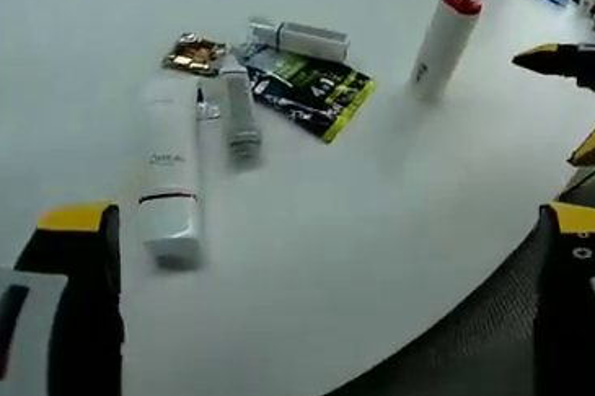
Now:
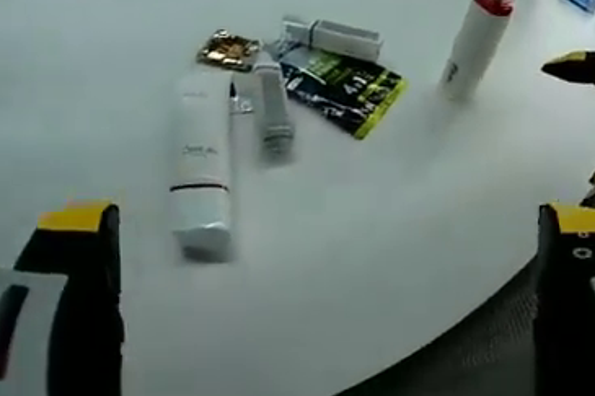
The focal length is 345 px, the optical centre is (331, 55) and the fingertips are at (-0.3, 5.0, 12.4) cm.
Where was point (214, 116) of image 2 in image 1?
[181, 123]
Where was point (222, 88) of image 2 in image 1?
[189, 94]
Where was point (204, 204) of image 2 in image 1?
[172, 214]
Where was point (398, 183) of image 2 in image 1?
[369, 184]
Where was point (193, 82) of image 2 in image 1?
[159, 88]
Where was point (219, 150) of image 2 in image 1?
[186, 158]
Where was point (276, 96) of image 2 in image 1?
[242, 101]
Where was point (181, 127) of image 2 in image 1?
[149, 135]
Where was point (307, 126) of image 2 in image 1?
[274, 130]
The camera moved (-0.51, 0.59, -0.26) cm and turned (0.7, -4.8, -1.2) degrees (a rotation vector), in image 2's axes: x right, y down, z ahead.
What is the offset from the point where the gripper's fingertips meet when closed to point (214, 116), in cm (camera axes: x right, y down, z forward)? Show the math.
In image 1: (181, 123)
Lens distortion: too large to triangulate
Depth ≈ 27.5 cm
Right of the camera ≈ -9.8 cm
Down from the camera ≈ 5.1 cm
From the fingertips = (right, down, depth) − fingertips = (-9.8, 5.1, 27.5) − (-0.3, 5.0, 12.4) = (-9.5, 0.1, 15.1) cm
Between the fingers? no
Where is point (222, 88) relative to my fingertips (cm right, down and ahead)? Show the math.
In image 1: (189, 94)
Lens distortion: small
Corrected for the turn = (189, 94) rotated by (-0.7, 4.8, 1.2) degrees = (221, 94)
Shift in y = 94 − 88 = 6 px, too small to triangulate
Depth ≈ 31.7 cm
Right of the camera ≈ -10.4 cm
Down from the camera ≈ 3.2 cm
From the fingertips = (right, down, depth) − fingertips = (-10.4, 3.2, 31.7) − (-0.3, 5.0, 12.4) = (-10.1, -1.8, 19.3) cm
Between the fingers? no
